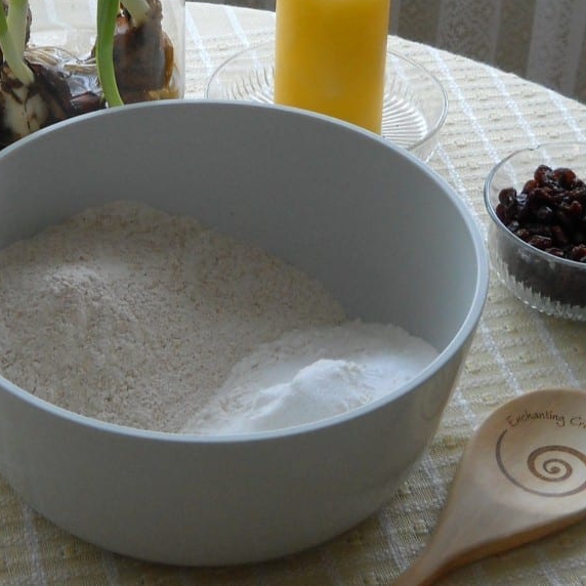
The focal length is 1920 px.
What is the depth value of the wooden spoon? Use cm. Digits only.
84.7
Which of the glass plate and pixel (546, 345) is at the front, depth-wise?
pixel (546, 345)
Judging from the image, how far is the wooden spoon located at (528, 478) from the glass plate located at (398, 105)? Use cm. Digits only.
30.0
Looking at this photo, what's the depth of pixel (43, 452)? Use cm. Digits only.
76.7
Estimate the camera's range to pixel (536, 366). Use cm. Digits only.
92.4
Depth of pixel (317, 46) from the viewer? Use cm. Digits only.
100.2
